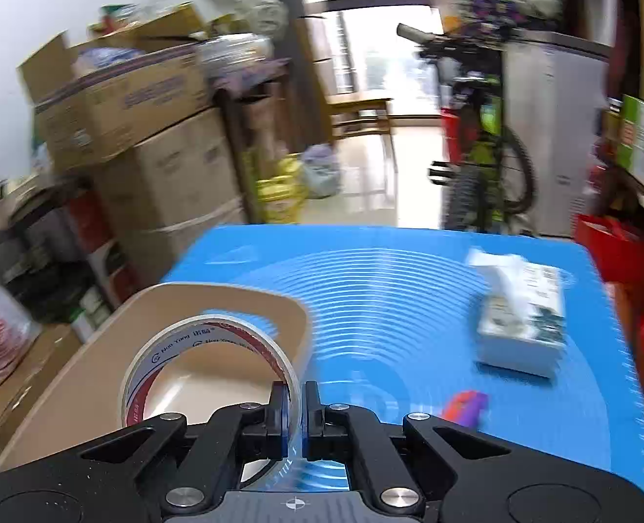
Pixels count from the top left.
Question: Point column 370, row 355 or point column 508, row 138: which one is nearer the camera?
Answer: Point column 370, row 355.

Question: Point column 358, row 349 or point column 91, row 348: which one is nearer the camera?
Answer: Point column 91, row 348.

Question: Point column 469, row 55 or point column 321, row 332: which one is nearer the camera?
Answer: Point column 321, row 332.

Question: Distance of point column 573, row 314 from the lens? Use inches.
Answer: Approximately 14.9 inches.

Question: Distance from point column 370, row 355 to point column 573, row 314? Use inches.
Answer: Approximately 10.7 inches.

